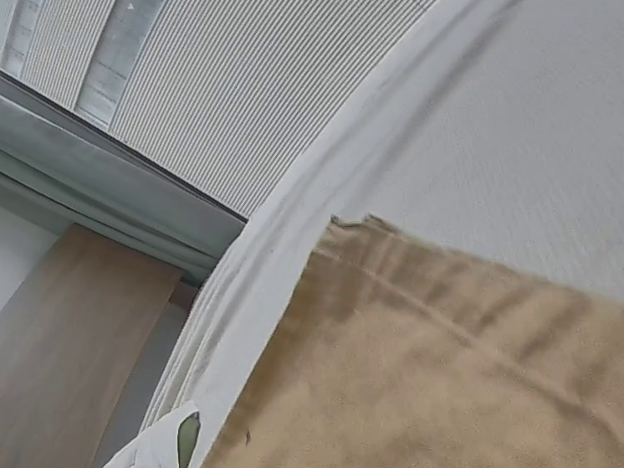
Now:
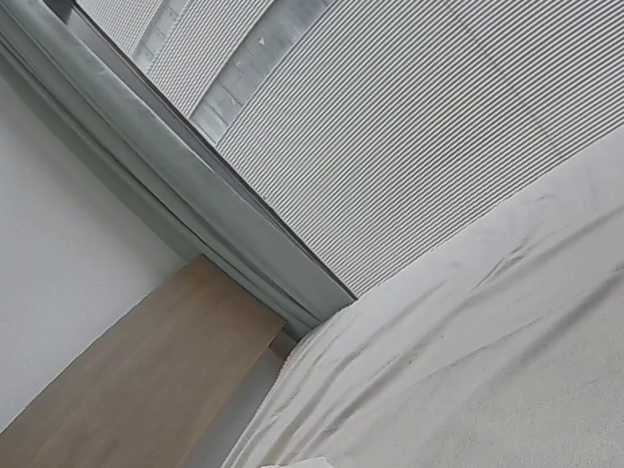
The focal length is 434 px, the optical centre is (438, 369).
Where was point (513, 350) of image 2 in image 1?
[367, 170]
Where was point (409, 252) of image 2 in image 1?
[294, 154]
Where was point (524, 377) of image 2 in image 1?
[377, 192]
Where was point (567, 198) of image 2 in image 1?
[440, 13]
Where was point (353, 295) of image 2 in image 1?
[244, 219]
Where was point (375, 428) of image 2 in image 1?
[233, 344]
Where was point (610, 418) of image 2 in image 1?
[502, 170]
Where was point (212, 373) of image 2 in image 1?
[109, 348]
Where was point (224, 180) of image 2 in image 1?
[72, 133]
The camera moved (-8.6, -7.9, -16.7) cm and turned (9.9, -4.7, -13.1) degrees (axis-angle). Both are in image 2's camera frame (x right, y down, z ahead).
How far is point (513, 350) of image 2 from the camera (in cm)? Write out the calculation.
In image 1: (367, 170)
Lens distortion: too large to triangulate
Depth ≈ 50.4 cm
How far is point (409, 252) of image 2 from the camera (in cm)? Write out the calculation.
In image 1: (294, 154)
Lens distortion: too large to triangulate
Depth ≈ 136.0 cm
